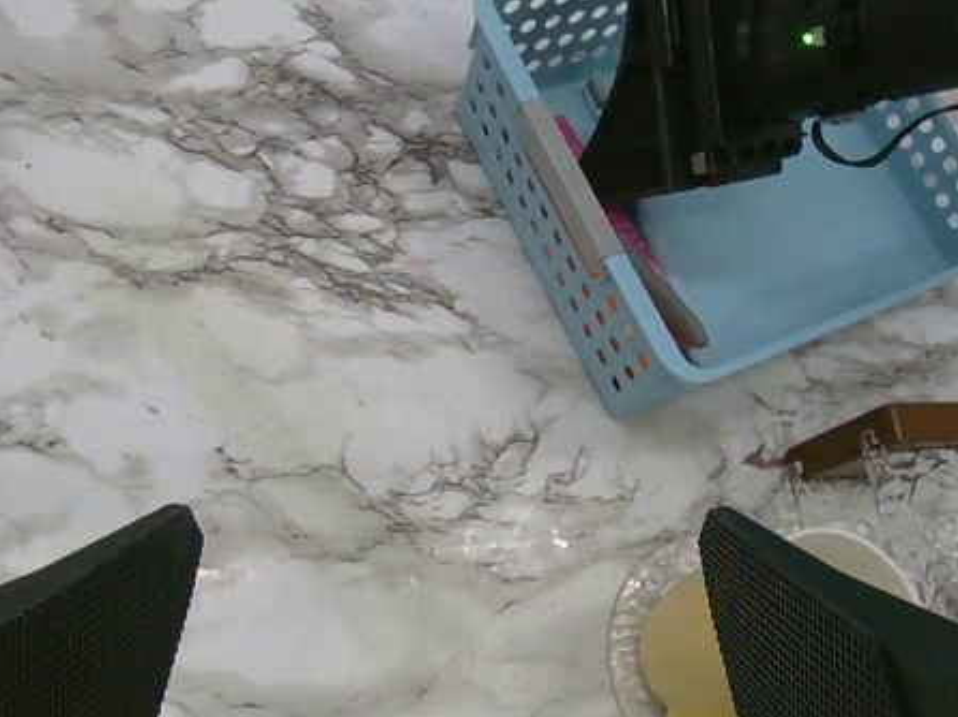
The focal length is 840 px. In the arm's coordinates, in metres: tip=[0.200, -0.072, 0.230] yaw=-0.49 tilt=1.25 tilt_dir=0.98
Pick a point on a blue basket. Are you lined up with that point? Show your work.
Blue basket: pixel (791, 258)
Spot straight below the gripper: (313, 646)
Gap right in the image ≈ 0.259 m
Gap up in the image ≈ 0.226 m
Image right, in the arm's axes = (cos(yaw), sin(yaw)) = (cos(-0.49), sin(-0.49)) = (0.882, -0.471)
Image up, in the arm's axes = (-sin(yaw), cos(yaw)) = (0.471, 0.882)
Move = gap right × image right + gap up × image up = 0.259 × (0.882, -0.471) + 0.226 × (0.471, 0.882) = (0.335, 0.077) m
Target = tip + move = (0.200, -0.072) + (0.335, 0.077) = (0.535, 0.005) m
Distance to move = √(0.335² + 0.077²) = 0.344 m
Lined up (within 0.02 m)? 0.344 ≥ 0.02, so no
